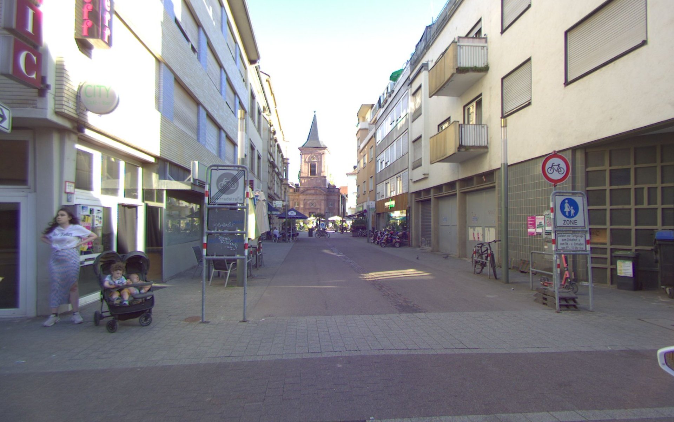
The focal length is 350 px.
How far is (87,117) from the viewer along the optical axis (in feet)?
20.2

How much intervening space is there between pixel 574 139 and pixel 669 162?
2090 mm

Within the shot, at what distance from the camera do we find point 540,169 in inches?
275

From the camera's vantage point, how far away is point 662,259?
7676mm

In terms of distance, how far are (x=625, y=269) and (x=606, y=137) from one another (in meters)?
3.19

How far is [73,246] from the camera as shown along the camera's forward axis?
567 centimetres

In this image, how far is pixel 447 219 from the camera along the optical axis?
62.7 ft

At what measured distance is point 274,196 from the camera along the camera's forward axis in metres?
44.2

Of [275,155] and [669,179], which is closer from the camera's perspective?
[669,179]

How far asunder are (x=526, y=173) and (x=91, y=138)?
1216cm

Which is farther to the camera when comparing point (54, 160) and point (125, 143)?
point (125, 143)

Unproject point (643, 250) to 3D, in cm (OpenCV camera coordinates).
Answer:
(772, 91, 879)

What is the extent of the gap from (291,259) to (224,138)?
292 inches

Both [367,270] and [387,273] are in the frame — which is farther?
[367,270]

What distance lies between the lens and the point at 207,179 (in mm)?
5916

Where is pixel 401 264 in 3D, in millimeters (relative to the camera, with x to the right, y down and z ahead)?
(2364, 1867, 13261)

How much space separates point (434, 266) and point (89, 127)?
1078 centimetres

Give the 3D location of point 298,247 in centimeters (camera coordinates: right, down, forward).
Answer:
(-258, 204, 2171)

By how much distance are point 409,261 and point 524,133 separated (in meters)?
6.13

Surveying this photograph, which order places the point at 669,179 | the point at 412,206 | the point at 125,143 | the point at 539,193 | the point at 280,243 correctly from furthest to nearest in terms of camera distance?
the point at 280,243, the point at 412,206, the point at 539,193, the point at 669,179, the point at 125,143

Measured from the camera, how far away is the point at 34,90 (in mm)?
5228

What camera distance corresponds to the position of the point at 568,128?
959cm

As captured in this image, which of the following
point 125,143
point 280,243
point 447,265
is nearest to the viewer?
point 125,143
